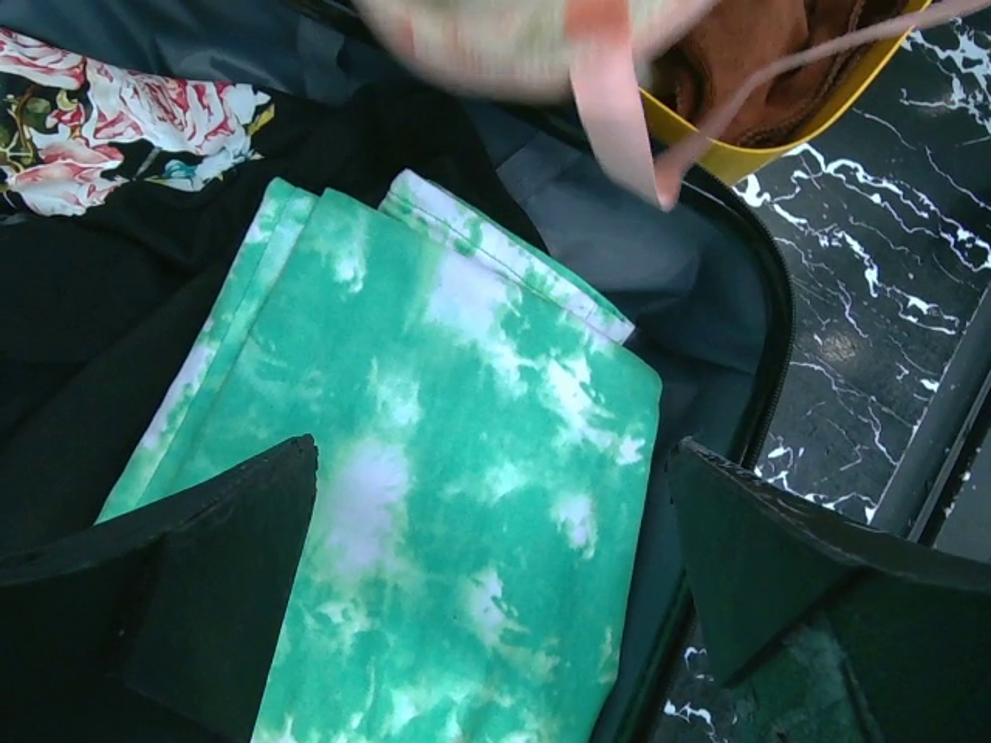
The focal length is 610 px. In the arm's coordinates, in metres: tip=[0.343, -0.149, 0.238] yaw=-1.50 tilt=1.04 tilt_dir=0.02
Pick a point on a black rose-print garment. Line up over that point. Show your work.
Black rose-print garment: pixel (93, 109)
Going straight down, the gripper lands at: (464, 466)
Error right in the image ~ -0.180 m
Error up in the image ~ 0.164 m
Image right, in the arm's axes = (cos(yaw), sin(yaw)) = (cos(-1.50), sin(-1.50)) = (0.071, -0.997)
Image up, in the arm's axes = (-sin(yaw), cos(yaw)) = (0.997, 0.071)
Move = error right * image right + error up * image up = -0.180 * (0.071, -0.997) + 0.164 * (0.997, 0.071) = (0.151, 0.191) m
New position = tip + move = (0.343, -0.149) + (0.151, 0.191) = (0.494, 0.042) m
Length of the move = sqrt(0.151**2 + 0.191**2) = 0.243 m
Already lined up (within 0.02 m)? 0.243 >= 0.02, so no
